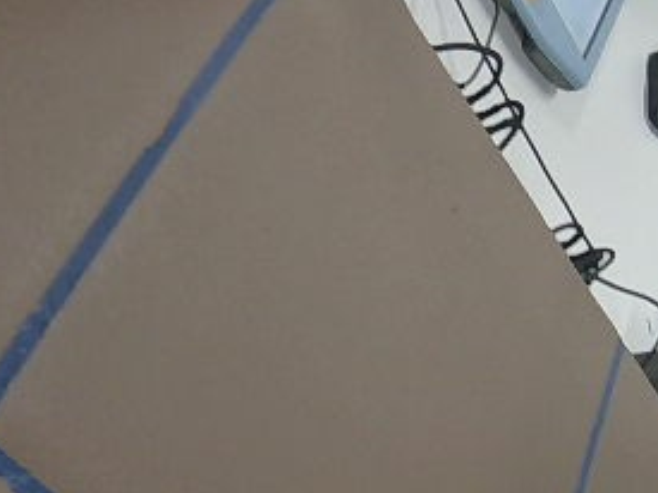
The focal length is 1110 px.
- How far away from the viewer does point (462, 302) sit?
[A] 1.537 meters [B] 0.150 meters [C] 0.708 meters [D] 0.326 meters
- C
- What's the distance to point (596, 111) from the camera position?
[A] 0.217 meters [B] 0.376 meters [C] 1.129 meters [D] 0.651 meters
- C
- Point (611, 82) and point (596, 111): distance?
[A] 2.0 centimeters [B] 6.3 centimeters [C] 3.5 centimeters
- B
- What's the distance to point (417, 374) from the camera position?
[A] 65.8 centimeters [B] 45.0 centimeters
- A
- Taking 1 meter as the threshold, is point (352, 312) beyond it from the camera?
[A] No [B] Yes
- A
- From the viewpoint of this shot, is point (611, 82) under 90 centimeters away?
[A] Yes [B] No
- B
